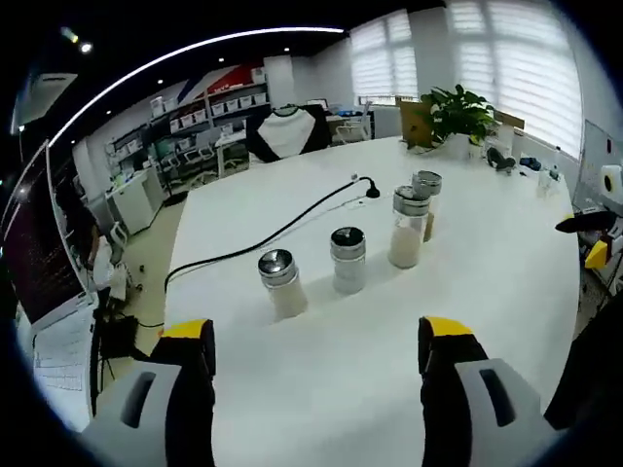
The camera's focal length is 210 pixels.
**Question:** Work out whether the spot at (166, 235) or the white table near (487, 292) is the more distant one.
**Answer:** the spot at (166, 235)

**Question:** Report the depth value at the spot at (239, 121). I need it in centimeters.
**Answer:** 389.3 centimeters

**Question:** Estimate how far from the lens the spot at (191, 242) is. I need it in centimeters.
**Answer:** 44.7 centimeters

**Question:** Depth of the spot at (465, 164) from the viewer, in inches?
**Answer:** 27.4 inches

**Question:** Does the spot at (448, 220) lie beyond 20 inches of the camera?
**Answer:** no

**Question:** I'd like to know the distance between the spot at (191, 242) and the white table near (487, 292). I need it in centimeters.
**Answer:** 63.0 centimeters

